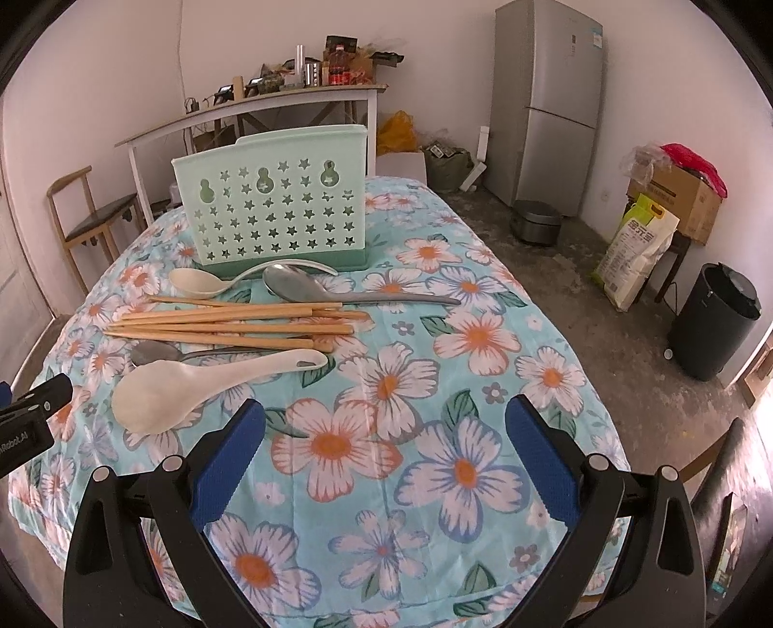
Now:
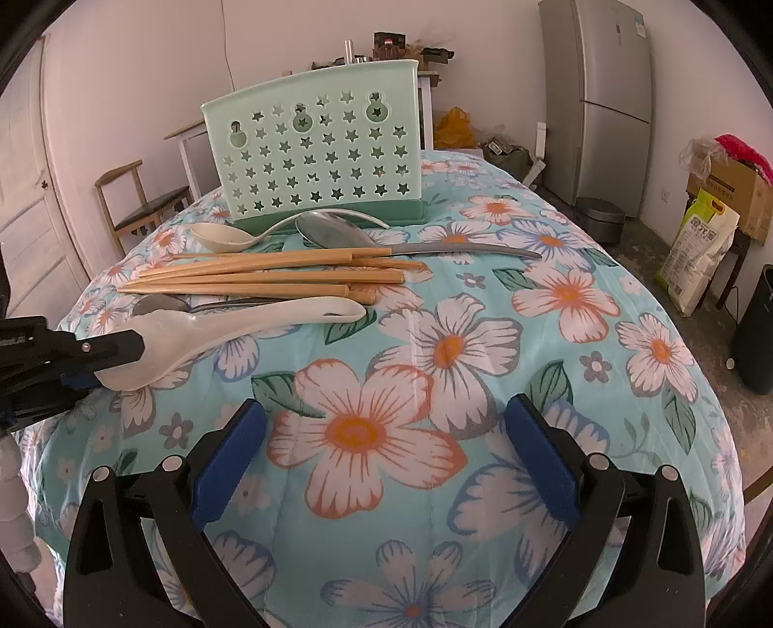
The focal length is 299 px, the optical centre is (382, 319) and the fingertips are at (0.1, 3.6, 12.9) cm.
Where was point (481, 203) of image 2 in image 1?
[415, 247]
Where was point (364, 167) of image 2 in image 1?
[317, 224]
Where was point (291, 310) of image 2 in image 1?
[273, 361]
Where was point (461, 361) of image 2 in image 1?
[395, 393]
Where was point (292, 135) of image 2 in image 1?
[255, 196]
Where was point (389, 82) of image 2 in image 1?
[340, 151]
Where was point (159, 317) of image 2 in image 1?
[162, 368]
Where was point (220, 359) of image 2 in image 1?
[224, 401]
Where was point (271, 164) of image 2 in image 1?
[237, 219]
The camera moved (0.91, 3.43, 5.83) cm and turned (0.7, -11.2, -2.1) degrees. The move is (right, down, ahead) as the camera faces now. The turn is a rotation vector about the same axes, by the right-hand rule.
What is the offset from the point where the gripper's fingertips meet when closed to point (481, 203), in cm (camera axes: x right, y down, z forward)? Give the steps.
Same point in image 1: (415, 247)
Lens distortion: too large to triangulate
Depth by eye ≈ 25.2 cm
Right of the camera ≈ 9.2 cm
Down from the camera ≈ -10.8 cm
From the fingertips = (right, down, depth) - fingertips = (9.2, -10.8, 25.2) - (0.1, 3.6, 12.9) = (9.1, -14.4, 12.3) cm
Would the fingertips close on that exact spot? no
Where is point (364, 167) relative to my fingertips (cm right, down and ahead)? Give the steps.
Same point in image 1: (317, 224)
Lens distortion: too large to triangulate
Depth by eye ≈ 21.8 cm
Right of the camera ≈ -1.5 cm
Down from the camera ≈ -12.3 cm
From the fingertips = (right, down, depth) - fingertips = (-1.5, -12.3, 21.8) - (0.1, 3.6, 12.9) = (-1.6, -15.9, 8.9) cm
Would the fingertips close on that exact spot? no
